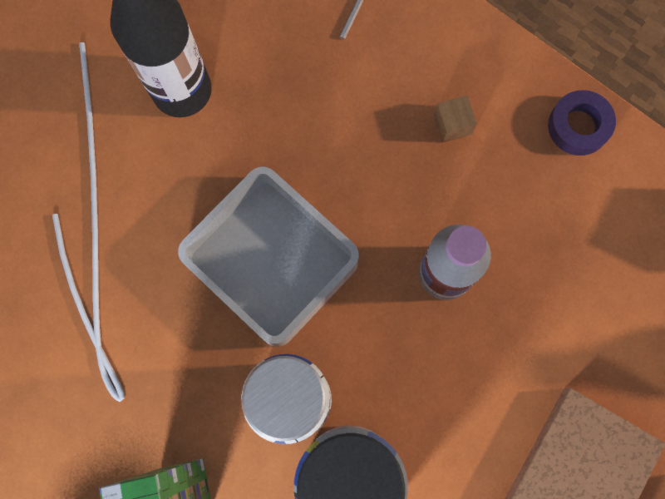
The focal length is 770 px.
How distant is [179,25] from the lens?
2.050 ft

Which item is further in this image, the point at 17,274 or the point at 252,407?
the point at 17,274

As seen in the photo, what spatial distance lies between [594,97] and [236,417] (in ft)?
1.479

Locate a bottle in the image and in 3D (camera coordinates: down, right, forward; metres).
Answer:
[454, 261], at (0.009, 0.095, 0.606)

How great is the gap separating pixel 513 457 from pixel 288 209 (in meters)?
0.305

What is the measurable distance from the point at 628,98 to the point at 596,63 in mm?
100

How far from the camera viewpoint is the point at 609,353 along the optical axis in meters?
0.707

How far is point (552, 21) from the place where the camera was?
1663 millimetres

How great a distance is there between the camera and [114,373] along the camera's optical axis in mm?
706

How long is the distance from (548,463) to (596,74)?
1.179 metres

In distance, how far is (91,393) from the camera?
706 mm

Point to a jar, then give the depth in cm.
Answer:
(286, 398), 58.4 cm

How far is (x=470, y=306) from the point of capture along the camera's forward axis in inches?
28.26

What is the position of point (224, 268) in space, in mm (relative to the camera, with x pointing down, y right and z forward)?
(18, -102, 725)

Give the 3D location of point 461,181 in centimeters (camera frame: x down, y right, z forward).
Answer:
(-6.5, 12.4, 74.2)

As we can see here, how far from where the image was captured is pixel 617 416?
2.210ft

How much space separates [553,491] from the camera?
2.171 ft

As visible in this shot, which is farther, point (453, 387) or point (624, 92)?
point (624, 92)

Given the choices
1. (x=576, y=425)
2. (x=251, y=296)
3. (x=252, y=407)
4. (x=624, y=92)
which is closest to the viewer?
(x=252, y=407)
